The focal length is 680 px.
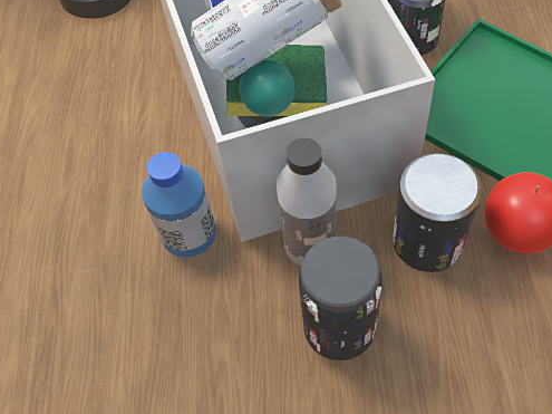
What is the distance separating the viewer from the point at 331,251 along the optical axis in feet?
1.84

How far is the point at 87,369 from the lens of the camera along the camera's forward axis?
656mm

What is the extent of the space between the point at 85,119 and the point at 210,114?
285 mm

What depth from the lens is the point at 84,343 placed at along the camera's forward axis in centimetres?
67.1

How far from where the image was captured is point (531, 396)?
604 millimetres

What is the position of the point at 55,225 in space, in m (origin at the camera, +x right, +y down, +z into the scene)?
(-0.231, 0.020, 0.744)

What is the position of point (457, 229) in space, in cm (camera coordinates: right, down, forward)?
(16.6, 2.0, 60.7)

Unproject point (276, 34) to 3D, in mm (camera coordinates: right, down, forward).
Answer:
(1, -162, 639)

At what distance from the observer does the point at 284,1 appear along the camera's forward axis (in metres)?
0.62

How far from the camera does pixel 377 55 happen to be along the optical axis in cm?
71.2

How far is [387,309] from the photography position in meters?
0.66

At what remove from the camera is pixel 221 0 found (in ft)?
2.33

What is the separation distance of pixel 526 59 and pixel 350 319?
45.9cm

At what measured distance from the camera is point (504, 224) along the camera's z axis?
639 mm
